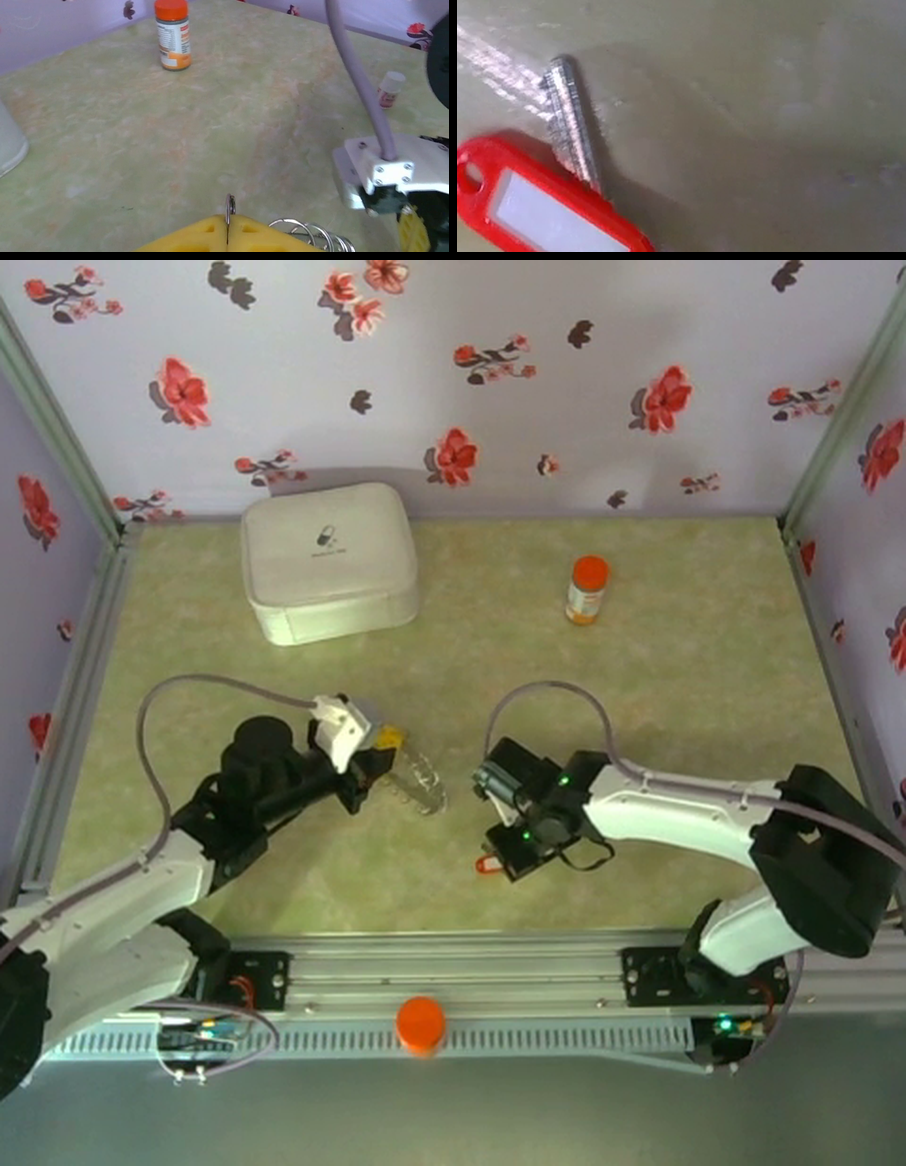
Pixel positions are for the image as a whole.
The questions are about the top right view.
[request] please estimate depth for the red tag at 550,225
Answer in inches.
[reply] 4.1
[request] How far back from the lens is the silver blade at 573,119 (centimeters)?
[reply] 10.3
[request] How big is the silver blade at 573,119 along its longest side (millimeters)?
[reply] 26
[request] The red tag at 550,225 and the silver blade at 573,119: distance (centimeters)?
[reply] 2.2
